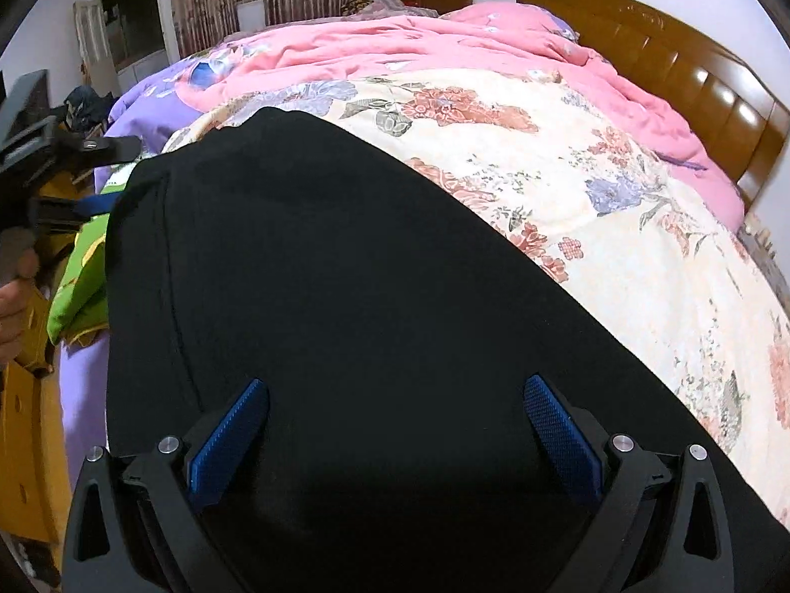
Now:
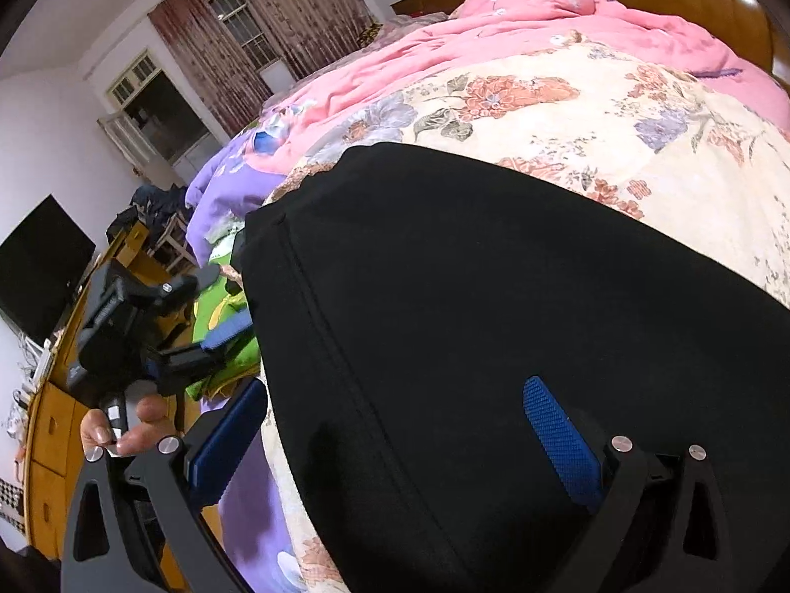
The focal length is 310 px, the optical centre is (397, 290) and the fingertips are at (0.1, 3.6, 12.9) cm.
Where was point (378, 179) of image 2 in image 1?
[284, 149]
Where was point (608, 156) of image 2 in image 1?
[547, 203]
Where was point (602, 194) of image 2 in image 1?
[527, 241]
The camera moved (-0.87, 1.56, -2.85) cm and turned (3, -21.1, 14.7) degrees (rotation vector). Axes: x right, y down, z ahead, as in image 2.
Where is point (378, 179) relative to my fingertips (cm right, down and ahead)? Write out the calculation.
In image 1: (284, 149)
Lens distortion: too large to triangulate
Estimated depth ≈ 22.6 cm
Right of the camera ≈ -1.4 cm
Down from the camera ≈ -8.5 cm
From the fingertips = (right, down, depth) − fingertips = (-1.4, -8.5, 22.6) − (0.1, 3.6, 12.9) = (-1.5, -12.1, 9.7) cm
Would the fingertips close on that exact spot? no
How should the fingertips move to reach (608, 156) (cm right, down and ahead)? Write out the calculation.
In image 1: (547, 203)
Lens distortion: too large to triangulate
Estimated depth ≈ 18.3 cm
Right of the camera ≈ 16.4 cm
Down from the camera ≈ -10.4 cm
From the fingertips = (right, down, depth) − fingertips = (16.4, -10.4, 18.3) − (0.1, 3.6, 12.9) = (16.3, -14.0, 5.4) cm
Would the fingertips close on that exact spot? no
